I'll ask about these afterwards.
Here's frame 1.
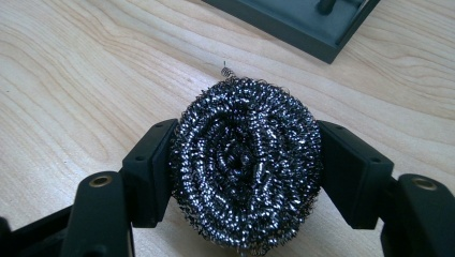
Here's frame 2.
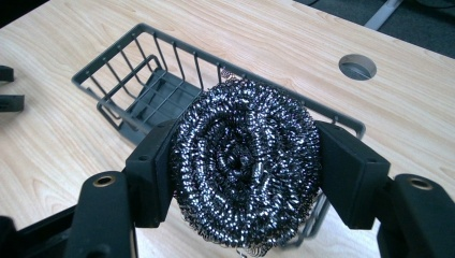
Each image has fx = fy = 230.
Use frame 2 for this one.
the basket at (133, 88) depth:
332 mm
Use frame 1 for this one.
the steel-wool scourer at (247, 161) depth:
82 mm
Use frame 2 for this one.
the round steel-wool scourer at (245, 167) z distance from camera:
83 mm
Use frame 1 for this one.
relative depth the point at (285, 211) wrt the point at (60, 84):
-58 mm
